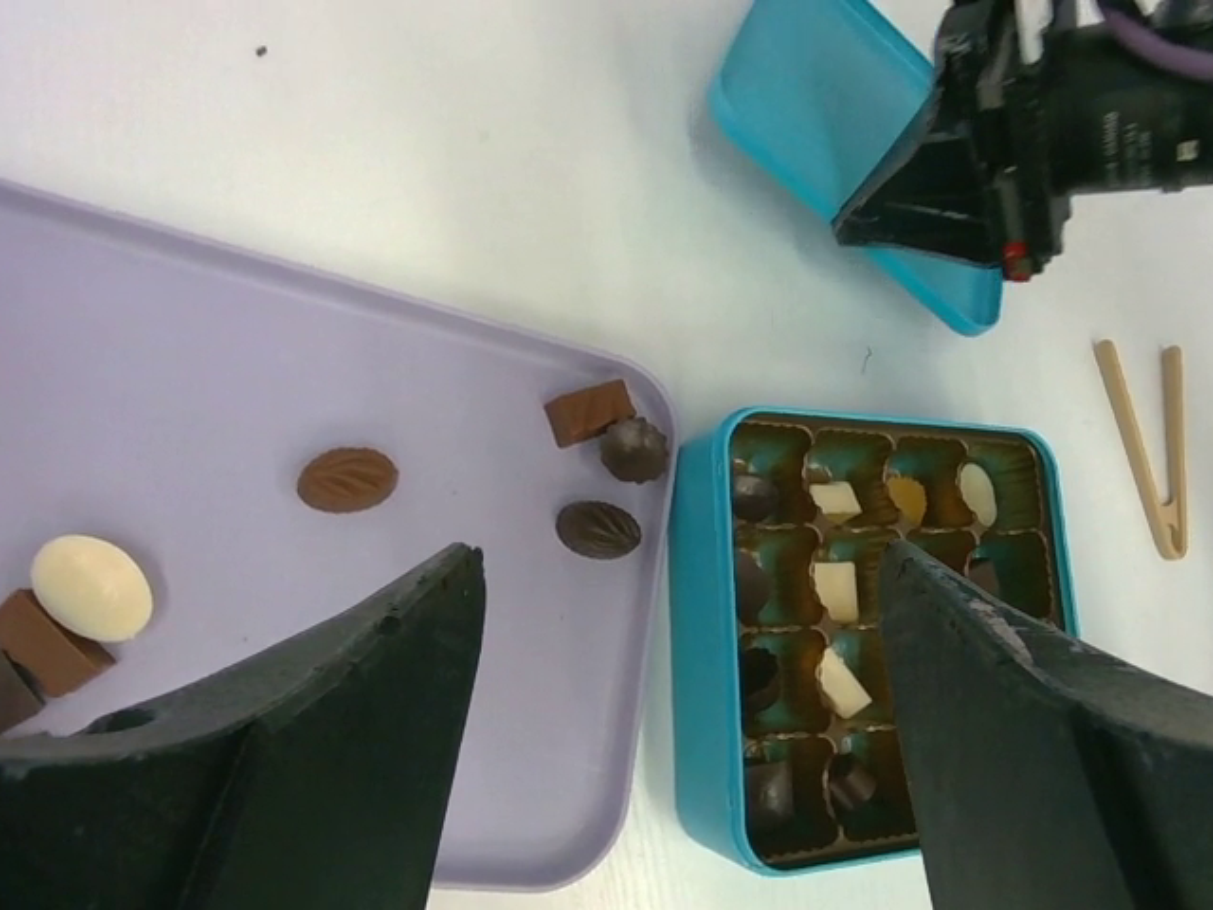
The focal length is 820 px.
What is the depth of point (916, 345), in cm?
45.6
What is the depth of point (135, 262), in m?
0.310
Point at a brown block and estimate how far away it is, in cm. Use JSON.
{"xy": [65, 658], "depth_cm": 26.2}
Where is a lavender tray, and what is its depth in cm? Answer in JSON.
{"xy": [143, 368], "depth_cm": 30.4}
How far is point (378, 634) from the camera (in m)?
0.098
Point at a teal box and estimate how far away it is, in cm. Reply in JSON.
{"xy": [897, 459], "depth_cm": 39.6}
